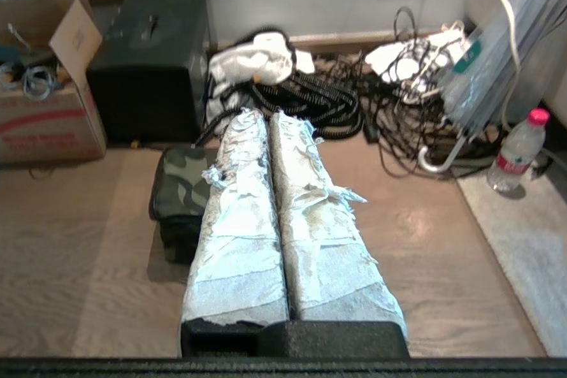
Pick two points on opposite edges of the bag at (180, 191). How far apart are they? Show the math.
True size ≈ 23.9 cm
Edges: (167, 260), (189, 148)
Size in pixels = sqrt((189 - 167)^2 + (260 - 148)^2) = 114 px
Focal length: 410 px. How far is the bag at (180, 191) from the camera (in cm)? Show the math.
Depth = focal length * true size / size in pixels = 410 * 23.9 / 114 = 86.0 cm
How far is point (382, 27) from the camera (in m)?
1.338
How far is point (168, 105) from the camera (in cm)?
104.5
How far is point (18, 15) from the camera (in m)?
1.088
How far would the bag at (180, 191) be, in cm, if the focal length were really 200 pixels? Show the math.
Depth = focal length * true size / size in pixels = 200 * 23.9 / 114 = 41.9 cm
